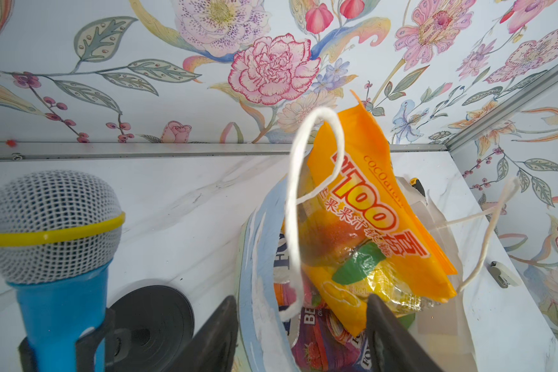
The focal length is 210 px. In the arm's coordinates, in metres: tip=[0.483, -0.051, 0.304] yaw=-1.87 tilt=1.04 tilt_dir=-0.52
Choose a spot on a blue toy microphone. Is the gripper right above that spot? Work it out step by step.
Blue toy microphone: at (62, 217)
Where the gripper would land: (233, 318)
Offset right in the image ≈ -0.110 m
Offset up in the image ≈ 0.036 m
Image right, in the arm's axes = (cos(yaw), sin(yaw)) = (cos(-1.87), sin(-1.87)) = (-0.295, -0.956)
Image up, in the arm's axes = (-sin(yaw), cos(yaw)) = (0.956, -0.295)
Move = offset right × image right + offset up × image up = -0.110 × (-0.295, -0.956) + 0.036 × (0.956, -0.295) = (0.067, 0.095) m
Goal = tip + move = (0.483, -0.051) + (0.067, 0.095) = (0.550, 0.044) m
Length of the move = √(0.067² + 0.095²) = 0.116 m
Lined up (within 0.02 m)? 0.116 ≥ 0.02, so no
